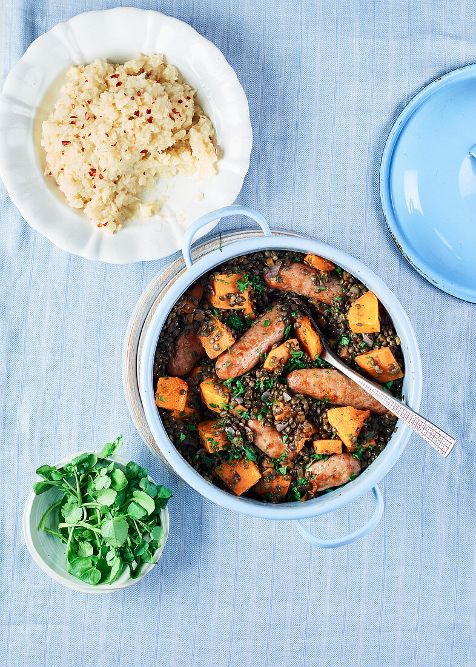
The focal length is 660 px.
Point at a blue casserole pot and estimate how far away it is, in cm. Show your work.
Location: (408, 382)
Edge pixels: (216, 211), (344, 542)
Apparent span = √((344 - 216)² + (542 - 211)²) = 355 px
Physical span ≈ 32.5 cm
Distance = focal length × physical span / apparent span = 660 × 32.5 / 355 = 60.4 cm
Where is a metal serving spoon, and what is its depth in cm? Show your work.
Location: (389, 399)
Edge pixels: (300, 299), (450, 450)
Apparent span = √((450 - 300)² + (450 - 299)²) = 213 px
Physical span ≈ 19.3 cm
Distance = focal length × physical span / apparent span = 660 × 19.3 / 213 = 59.8 cm
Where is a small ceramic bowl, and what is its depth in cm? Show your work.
Location: (55, 548)
Edge pixels: (23, 518), (146, 573)
Apparent span = √((146 - 23)² + (573 - 518)²) = 135 px
Physical span ≈ 13.4 cm
Distance = focal length × physical span / apparent span = 660 × 13.4 / 135 = 65.5 cm
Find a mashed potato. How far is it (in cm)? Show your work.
Location: (124, 137)
Edge pixels: (57, 182), (193, 90)
Apparent span = √((193 - 57)² + (182 - 90)²) = 164 px
Physical span ≈ 15.8 cm
Distance = focal length × physical span / apparent span = 660 × 15.8 / 164 = 63.6 cm
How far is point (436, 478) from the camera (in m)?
0.75
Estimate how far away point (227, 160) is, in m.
0.67
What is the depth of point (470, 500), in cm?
75.4
